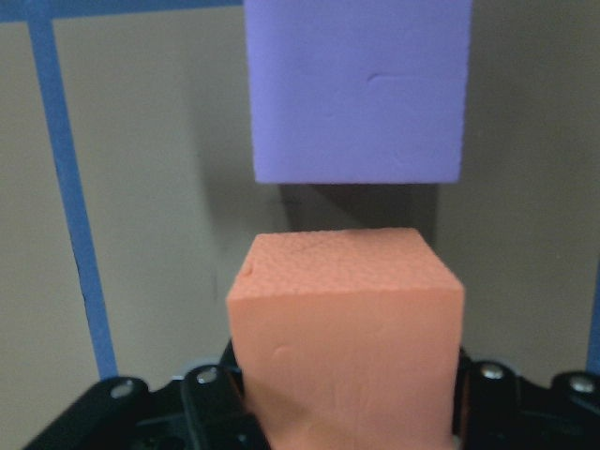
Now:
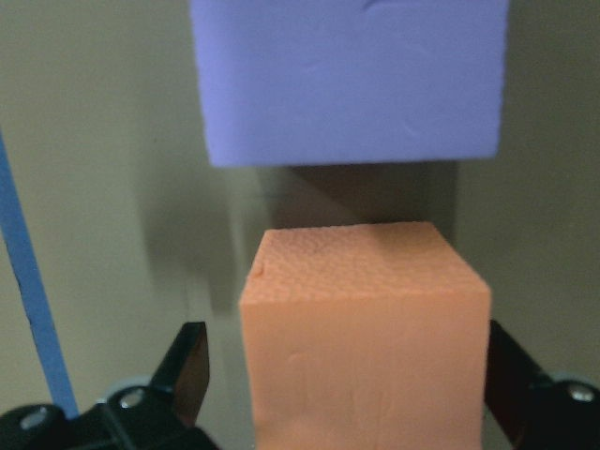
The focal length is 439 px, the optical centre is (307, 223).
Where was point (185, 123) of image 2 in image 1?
[222, 142]
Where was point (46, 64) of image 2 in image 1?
[114, 92]
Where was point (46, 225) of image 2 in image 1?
[104, 220]
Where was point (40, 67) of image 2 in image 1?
[110, 94]
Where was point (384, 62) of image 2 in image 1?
[381, 115]
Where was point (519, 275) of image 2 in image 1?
[487, 273]
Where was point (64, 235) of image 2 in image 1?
[118, 229]
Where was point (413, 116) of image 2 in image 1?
[400, 152]
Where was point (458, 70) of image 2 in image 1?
[432, 122]
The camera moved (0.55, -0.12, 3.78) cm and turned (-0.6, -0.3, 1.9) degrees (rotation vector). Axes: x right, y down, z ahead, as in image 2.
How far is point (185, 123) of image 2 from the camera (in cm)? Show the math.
Same point in image 1: (222, 142)
Lens distortion: small
Corrected for the turn = (222, 142) rotated by (0.6, 0.3, -1.9) degrees = (222, 140)
Parallax in x = 222 - 185 = 37 px
Pixels from centre = 222 - 307 = -85 px
Depth = (focal length * move right - pixels from centre * move ahead) / parallax = (439 * 0.55 - (-85) * 3.78) / 37 = (241.45 - (-321.3)) / 37 = 562.75 / 37 = 15.2 cm
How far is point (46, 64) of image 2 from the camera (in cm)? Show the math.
Same point in image 1: (114, 92)
Lens distortion: small
Corrected for the turn = (114, 92) rotated by (0.6, 0.3, -1.9) degrees = (112, 94)
Parallax in x = 112 - 46 = 66 px
Pixels from centre = 112 - 307 = -195 px
Depth = (focal length * move right - pixels from centre * move ahead) / parallax = (439 * 0.55 - (-195) * 3.78) / 66 = (241.45 - (-737.1)) / 66 = 978.55 / 66 = 14.8 cm
